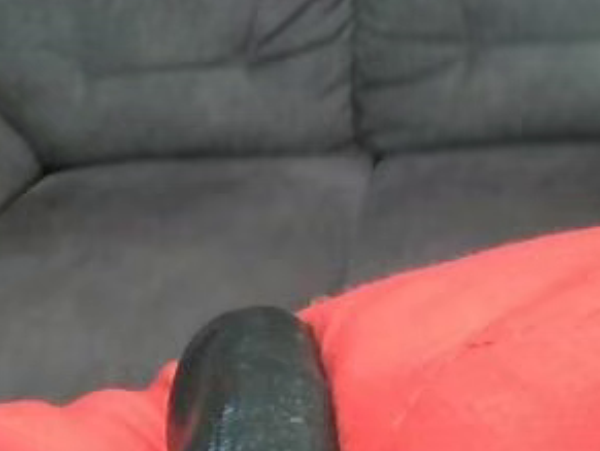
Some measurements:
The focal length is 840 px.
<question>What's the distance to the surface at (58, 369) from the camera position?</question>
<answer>76.4 cm</answer>
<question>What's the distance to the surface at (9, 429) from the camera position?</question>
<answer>10.1 cm</answer>
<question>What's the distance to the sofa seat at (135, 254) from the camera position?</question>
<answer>87.9 cm</answer>
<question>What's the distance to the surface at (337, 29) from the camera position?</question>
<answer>110.6 cm</answer>
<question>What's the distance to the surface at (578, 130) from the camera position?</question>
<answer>103.7 cm</answer>
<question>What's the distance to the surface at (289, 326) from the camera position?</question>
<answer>8.4 cm</answer>
